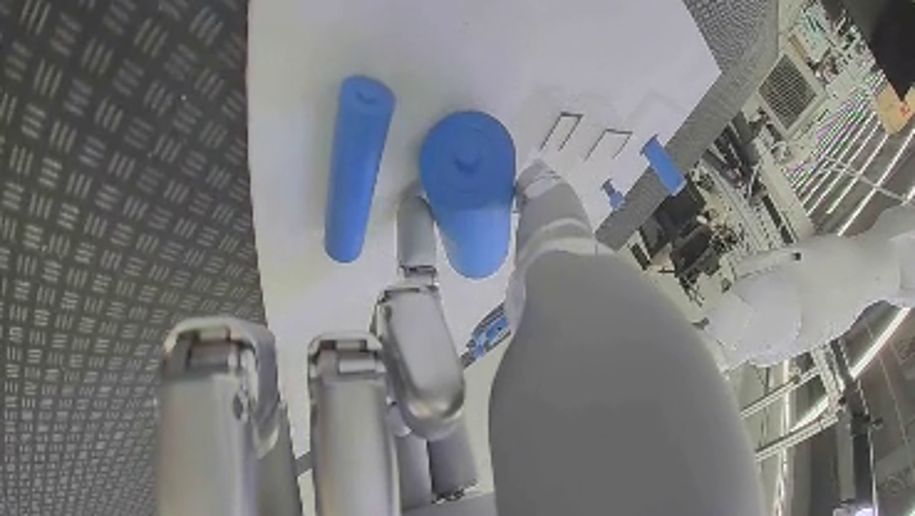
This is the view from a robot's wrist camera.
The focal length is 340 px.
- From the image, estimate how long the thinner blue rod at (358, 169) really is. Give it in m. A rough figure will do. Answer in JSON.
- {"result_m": 0.05}
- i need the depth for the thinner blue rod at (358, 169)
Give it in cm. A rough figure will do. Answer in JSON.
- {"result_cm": 8}
